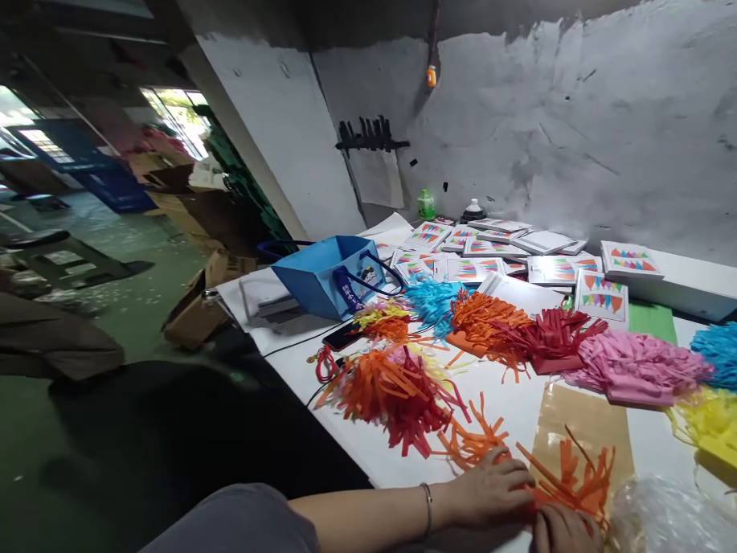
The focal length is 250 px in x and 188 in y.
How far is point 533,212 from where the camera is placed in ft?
3.16

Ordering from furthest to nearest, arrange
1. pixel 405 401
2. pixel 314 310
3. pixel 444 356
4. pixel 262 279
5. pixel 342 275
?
pixel 262 279
pixel 314 310
pixel 342 275
pixel 444 356
pixel 405 401

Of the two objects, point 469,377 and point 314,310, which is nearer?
point 469,377

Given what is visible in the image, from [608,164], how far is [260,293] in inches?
51.95

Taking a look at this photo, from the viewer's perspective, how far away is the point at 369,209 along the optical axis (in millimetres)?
2005

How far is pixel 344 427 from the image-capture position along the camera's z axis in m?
0.57

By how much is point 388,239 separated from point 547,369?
3.146ft

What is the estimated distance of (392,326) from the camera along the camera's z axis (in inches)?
28.49

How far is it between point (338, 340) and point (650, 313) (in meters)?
0.96

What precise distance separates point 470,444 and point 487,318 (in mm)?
377

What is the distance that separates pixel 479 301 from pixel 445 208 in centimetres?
90.7

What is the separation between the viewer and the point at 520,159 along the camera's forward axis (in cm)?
87.1

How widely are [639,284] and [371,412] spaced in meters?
0.88

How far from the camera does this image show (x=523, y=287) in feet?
2.36

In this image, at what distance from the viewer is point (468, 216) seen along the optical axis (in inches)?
45.60

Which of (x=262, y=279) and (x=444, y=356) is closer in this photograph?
(x=444, y=356)

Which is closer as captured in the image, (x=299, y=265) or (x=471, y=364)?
(x=471, y=364)

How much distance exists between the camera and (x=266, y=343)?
2.767 ft

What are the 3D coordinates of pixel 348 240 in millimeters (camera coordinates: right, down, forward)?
(-56, -163, 932)

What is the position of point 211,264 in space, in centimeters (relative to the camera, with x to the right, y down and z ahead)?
(-105.7, -12.4, 234.1)

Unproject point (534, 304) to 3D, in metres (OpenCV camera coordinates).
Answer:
(0.503, 0.119, 0.676)

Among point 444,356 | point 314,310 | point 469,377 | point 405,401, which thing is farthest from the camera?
point 314,310

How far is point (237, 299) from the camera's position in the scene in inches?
42.82
